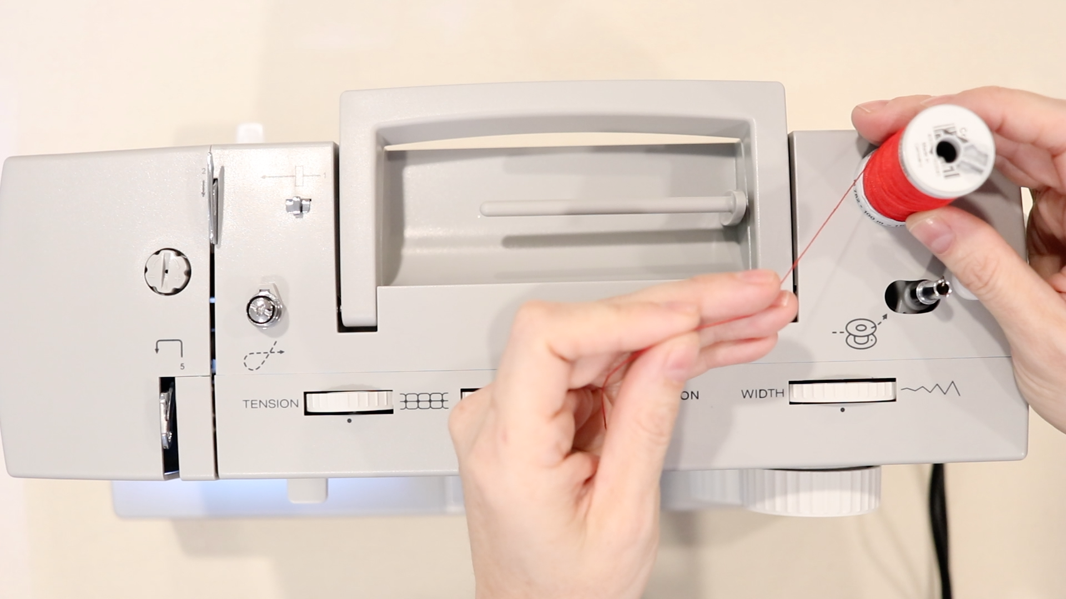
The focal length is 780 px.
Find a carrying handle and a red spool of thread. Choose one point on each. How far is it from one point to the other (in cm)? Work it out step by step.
Carrying handle: at (524, 116), depth ≈ 28.9 cm
Red spool of thread: at (925, 164), depth ≈ 23.9 cm
Gap in the image plane ≈ 12.6 cm
Depth gap = 28.9 − 23.9 = 5.0 cm
Total distance = √(gap in the image plane² + depth gap²) = √(12.6² + 5.0²) = 13.6 cm
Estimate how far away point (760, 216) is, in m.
0.287
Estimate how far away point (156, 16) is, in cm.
41.4
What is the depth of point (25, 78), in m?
0.413
